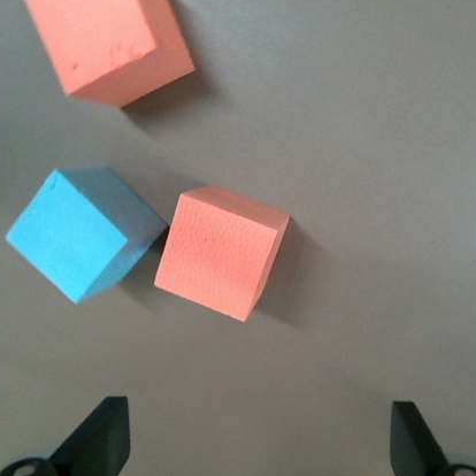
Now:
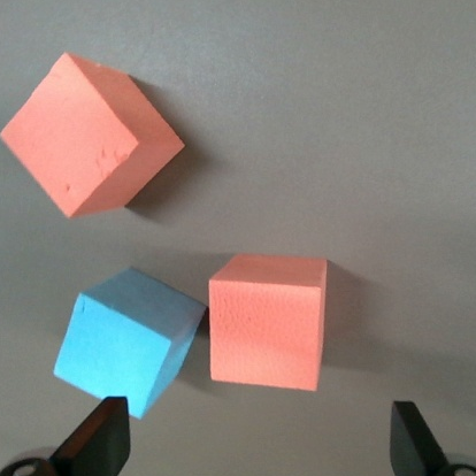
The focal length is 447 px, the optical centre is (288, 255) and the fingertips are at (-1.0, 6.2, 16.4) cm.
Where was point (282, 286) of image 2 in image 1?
[244, 219]
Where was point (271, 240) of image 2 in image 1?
[246, 183]
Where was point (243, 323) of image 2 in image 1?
[198, 242]
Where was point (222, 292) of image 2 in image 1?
[189, 208]
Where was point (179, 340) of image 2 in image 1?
[134, 244]
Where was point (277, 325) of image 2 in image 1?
[229, 252]
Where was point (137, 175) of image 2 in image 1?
[144, 79]
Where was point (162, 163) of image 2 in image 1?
[170, 78]
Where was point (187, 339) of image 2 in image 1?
[141, 248]
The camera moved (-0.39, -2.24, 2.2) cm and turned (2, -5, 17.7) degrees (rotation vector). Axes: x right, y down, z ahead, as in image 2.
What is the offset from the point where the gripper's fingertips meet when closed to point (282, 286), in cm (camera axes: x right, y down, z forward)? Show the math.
Match in image 1: (244, 219)
Lens distortion: small
With the camera's turn undone = (244, 219) rotated by (-2, 5, -17.7) degrees = (276, 244)
Disparity in y = 244 - 286 = -42 px
Pixels from centre = 244 - 255 = -11 px
Depth = (focal length × move down - pixels from centre × move ahead) / disparity = (447 × (-2.24) - (-11) × 2.2) / (-42) = (-1001.28 - (-24.2)) / (-42) = -977.08 / (-42) = 23.3 cm
Right of the camera = (x - centre x) × depth / focal length = (282 - 288) × 23.3 / 447 = -0.3 cm
Down from the camera = (y - centre y) × depth / focal length = (286 - 255) × 23.3 / 447 = 1.6 cm
From the fingertips = (right, down, depth) - fingertips = (-0.3, 1.6, 23.3) - (-1.0, 6.2, 16.4) = (0.7, -4.6, 6.9) cm
Is that point where the fingertips would close? no
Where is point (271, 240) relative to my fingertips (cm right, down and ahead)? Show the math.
Match in image 1: (246, 183)
Lens distortion: small
With the camera's turn undone = (246, 183) rotated by (-2, 5, -17.7) degrees = (267, 209)
Disparity in y = 209 - 240 = -31 px
Pixels from centre = 209 - 255 = -46 px
Depth = (focal length × move down - pixels from centre × move ahead) / disparity = (447 × (-2.24) - (-46) × 2.2) / (-31) = (-1001.28 - (-101.2)) / (-31) = -900.08 / (-31) = 29.0 cm
Right of the camera = (x - centre x) × depth / focal length = (271 - 288) × 29.0 / 447 = -1.1 cm
Down from the camera = (y - centre y) × depth / focal length = (240 - 255) × 29.0 / 447 = -1.0 cm
From the fingertips = (right, down, depth) - fingertips = (-1.1, -1.0, 29.0) - (-1.0, 6.2, 16.4) = (-0.1, -7.2, 12.6) cm
Is that point where the fingertips would close? no
